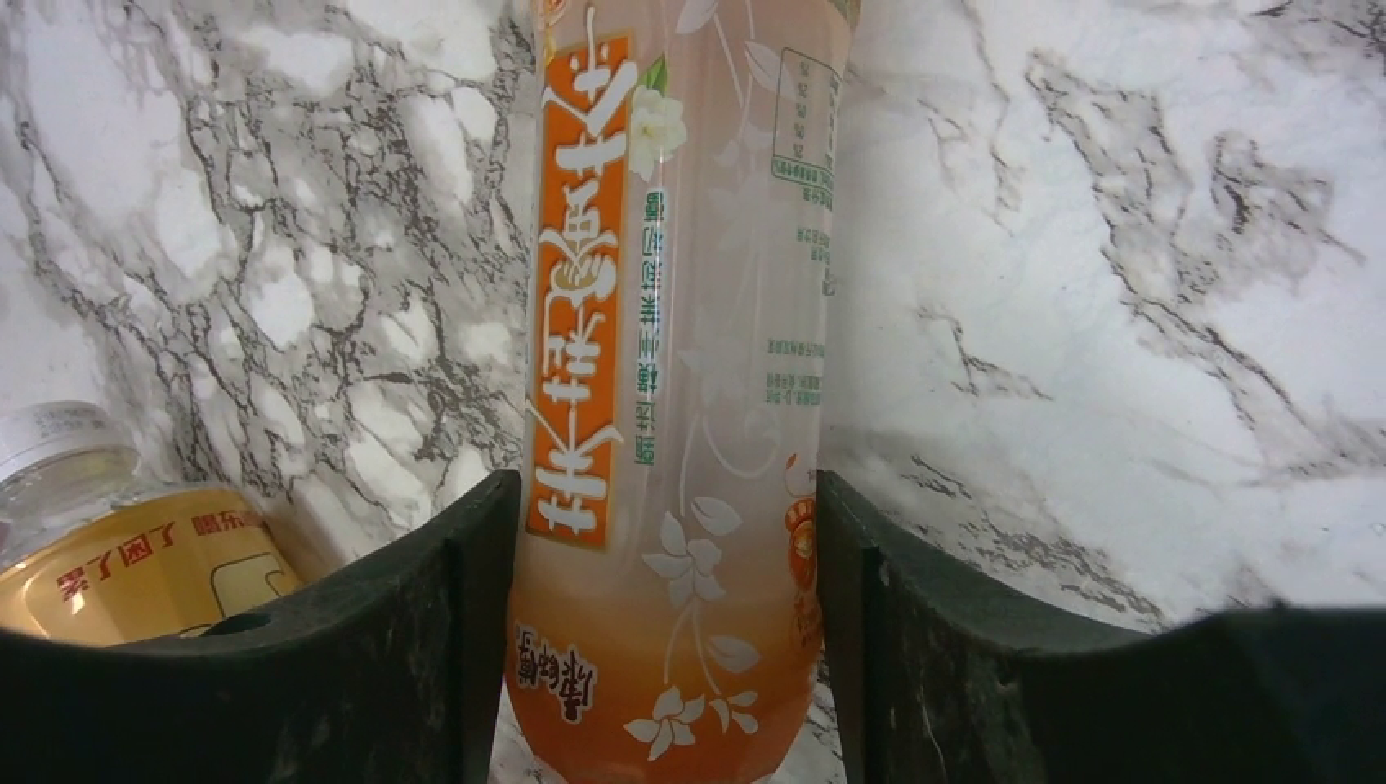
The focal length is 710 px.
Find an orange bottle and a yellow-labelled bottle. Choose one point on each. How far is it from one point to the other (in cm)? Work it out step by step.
Orange bottle: at (679, 409), depth: about 11.3 cm
Yellow-labelled bottle: at (115, 556), depth: about 15.6 cm
Gap in the image plane: about 13.1 cm
Depth gap = 15.6 - 11.3 = 4.3 cm
Total distance = sqrt(gap in the image plane^2 + depth gap^2) = sqrt(13.1^2 + 4.3^2) = 13.8 cm
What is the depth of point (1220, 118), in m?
0.145
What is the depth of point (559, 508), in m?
0.118
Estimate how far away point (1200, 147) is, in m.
0.146
